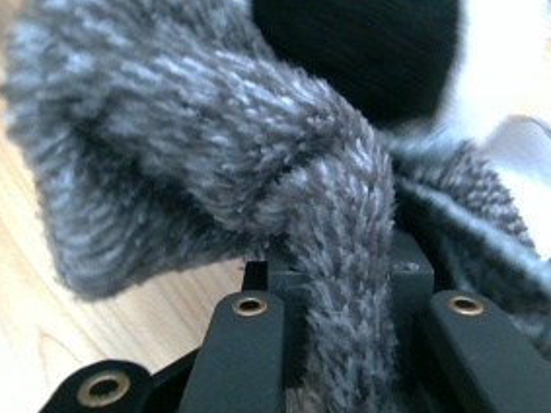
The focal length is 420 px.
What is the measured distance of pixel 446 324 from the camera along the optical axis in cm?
6.6

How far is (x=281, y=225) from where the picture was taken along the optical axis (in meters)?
0.09

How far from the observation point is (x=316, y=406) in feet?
0.24

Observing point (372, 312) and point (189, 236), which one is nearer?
point (372, 312)

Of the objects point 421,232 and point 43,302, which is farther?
point 43,302

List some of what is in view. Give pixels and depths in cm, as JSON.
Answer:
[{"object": "fuzzy grey sock", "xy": [207, 164], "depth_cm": 8.4}]

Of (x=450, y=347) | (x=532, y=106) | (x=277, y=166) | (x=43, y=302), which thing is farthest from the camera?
(x=532, y=106)

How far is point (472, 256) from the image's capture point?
0.09m

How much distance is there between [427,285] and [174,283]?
0.400ft

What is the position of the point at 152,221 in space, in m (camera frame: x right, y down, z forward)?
(-0.027, 0.003, 0.096)

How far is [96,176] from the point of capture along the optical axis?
0.290ft

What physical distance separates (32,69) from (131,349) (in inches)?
4.56

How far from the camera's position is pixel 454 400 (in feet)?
0.20

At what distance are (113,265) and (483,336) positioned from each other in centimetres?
7.5

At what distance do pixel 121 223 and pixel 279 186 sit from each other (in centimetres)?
3.6

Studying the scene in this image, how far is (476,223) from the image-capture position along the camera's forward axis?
0.09 m

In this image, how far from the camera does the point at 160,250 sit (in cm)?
9.9

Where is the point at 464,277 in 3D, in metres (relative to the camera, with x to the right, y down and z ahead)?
(0.040, 0.015, 0.087)
